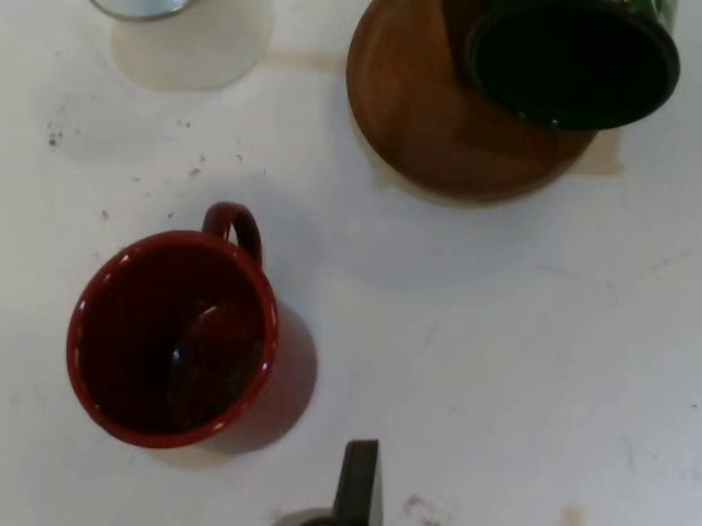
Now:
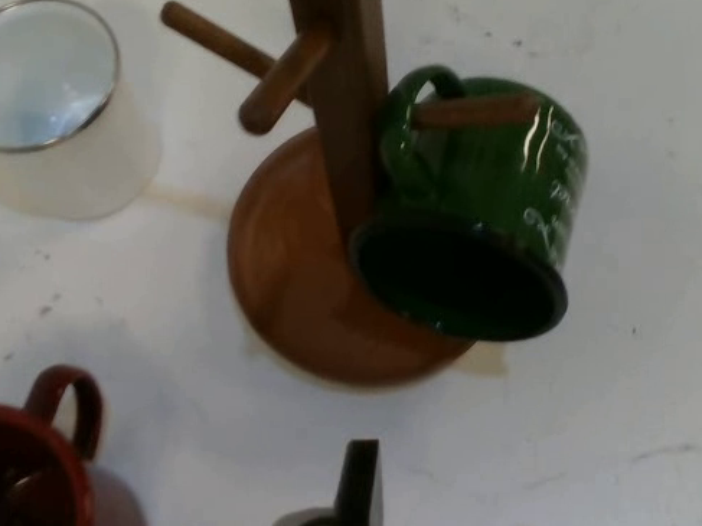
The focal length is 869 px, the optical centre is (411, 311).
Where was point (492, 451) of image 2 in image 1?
[616, 242]
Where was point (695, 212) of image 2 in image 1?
out of view
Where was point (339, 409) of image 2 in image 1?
[468, 224]
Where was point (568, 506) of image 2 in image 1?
[694, 281]
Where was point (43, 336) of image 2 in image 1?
[197, 194]
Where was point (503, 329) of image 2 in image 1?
[618, 113]
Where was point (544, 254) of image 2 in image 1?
[654, 17]
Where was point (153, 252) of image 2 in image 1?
[280, 108]
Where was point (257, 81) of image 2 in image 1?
out of view
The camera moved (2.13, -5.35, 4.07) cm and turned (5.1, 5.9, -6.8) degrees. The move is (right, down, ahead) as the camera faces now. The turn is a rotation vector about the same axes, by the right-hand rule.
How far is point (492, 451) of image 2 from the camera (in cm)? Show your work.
Match in image 1: (616, 242)
Lens distortion: small
Without the rotation = (616, 242) rotated by (-5.1, -5.9, 6.8) degrees = (525, 339)
Parallax in y = 339 − 451 = -112 px
Pixels from centre = 339 − 311 = 28 px
Depth = (focal length × move down − pixels from centre × move ahead) ÷ parallax = (869 × (-5.35) − 28 × 4.07) ÷ (-112) = (-4649.15 − 113.96) ÷ (-112) = -4763.11 ÷ (-112) = 42.5 cm
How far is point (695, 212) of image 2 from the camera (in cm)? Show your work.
Match in image 1: out of view, so can't triangulate
Estimated depth ≈ 46.6 cm
